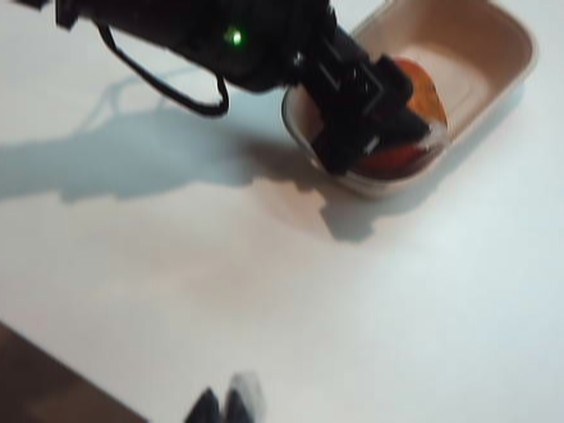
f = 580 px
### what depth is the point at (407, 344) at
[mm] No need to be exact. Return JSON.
{"estimate_mm": 361}

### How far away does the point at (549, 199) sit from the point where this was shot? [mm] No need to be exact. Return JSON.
{"estimate_mm": 402}

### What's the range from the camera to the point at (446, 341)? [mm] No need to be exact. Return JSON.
{"estimate_mm": 361}

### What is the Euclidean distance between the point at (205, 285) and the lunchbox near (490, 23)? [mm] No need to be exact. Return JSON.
{"estimate_mm": 282}

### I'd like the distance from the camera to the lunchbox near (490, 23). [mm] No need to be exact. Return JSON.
{"estimate_mm": 427}

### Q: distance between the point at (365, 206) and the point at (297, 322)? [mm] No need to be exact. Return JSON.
{"estimate_mm": 94}

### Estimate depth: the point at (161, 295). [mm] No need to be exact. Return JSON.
{"estimate_mm": 380}

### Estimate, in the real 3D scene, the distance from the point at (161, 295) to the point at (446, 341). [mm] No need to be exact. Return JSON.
{"estimate_mm": 181}

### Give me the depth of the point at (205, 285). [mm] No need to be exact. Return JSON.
{"estimate_mm": 381}

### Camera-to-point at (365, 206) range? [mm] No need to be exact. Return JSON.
{"estimate_mm": 404}

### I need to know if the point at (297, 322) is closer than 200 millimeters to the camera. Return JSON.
{"estimate": false}

